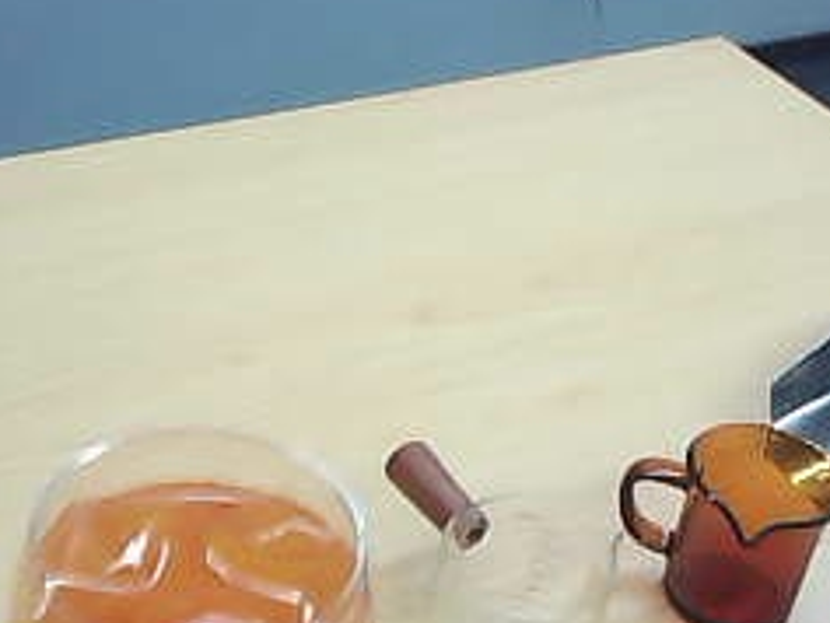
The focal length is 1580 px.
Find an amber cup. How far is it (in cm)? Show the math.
Location: (761, 491)
Edge pixels: (677, 604), (766, 425)
Size in the image = sqrt((766 - 677)^2 + (604 - 425)^2) = 200 px
True size: about 7.4 cm
Depth = focal length * true size / size in the image = 1580 * 7.4 / 200 = 58.5 cm
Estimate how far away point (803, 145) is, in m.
0.911
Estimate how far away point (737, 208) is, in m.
0.841
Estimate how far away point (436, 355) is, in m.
0.701
